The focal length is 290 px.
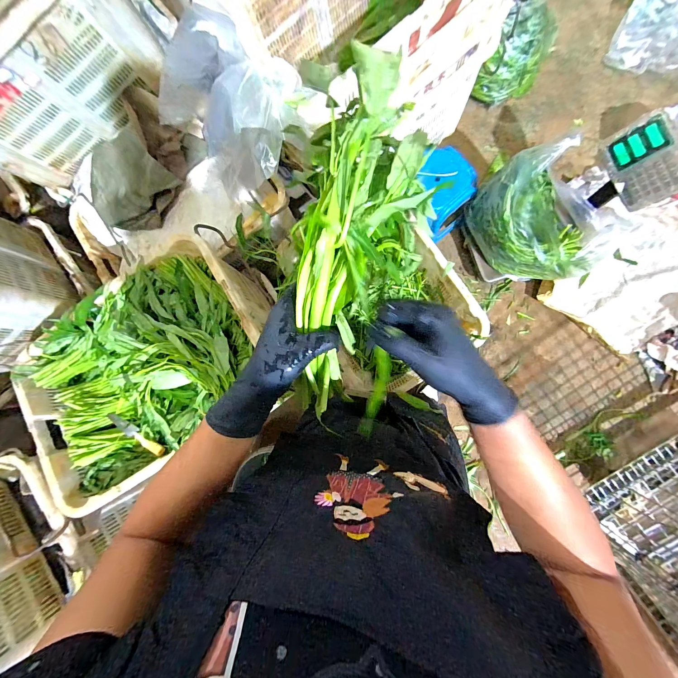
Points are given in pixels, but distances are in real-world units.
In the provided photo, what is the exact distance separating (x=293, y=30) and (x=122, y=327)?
3.328 feet

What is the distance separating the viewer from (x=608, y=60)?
1.274 m

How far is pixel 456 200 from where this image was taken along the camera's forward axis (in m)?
1.062

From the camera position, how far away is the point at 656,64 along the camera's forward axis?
127.0 cm

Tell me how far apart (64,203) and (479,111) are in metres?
1.738

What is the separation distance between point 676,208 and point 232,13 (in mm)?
1751

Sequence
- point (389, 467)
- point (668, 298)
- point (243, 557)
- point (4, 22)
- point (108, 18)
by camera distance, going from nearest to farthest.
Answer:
point (243, 557) → point (389, 467) → point (4, 22) → point (108, 18) → point (668, 298)

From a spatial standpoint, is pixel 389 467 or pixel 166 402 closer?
pixel 389 467

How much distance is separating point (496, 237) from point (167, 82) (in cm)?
110.5

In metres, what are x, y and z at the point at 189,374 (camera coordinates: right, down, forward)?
(-0.339, 0.081, 0.655)

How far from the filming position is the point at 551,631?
0.583ft

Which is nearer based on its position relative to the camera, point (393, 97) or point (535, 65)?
point (393, 97)

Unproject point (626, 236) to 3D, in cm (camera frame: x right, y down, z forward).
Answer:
(119.4, -42.6, 119.8)

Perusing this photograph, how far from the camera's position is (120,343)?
67.9 centimetres

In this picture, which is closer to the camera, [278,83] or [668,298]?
[278,83]

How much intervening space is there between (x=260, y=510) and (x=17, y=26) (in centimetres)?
114.4

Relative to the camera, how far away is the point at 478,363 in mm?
243

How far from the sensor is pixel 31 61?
0.707 m

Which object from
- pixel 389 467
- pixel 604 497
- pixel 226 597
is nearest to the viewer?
pixel 226 597

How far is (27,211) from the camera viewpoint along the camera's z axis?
1.074 m

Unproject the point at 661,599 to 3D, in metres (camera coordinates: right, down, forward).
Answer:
(1.067, 0.861, 0.954)

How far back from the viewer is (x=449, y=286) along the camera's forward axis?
3.347 feet

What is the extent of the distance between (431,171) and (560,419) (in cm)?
112.5
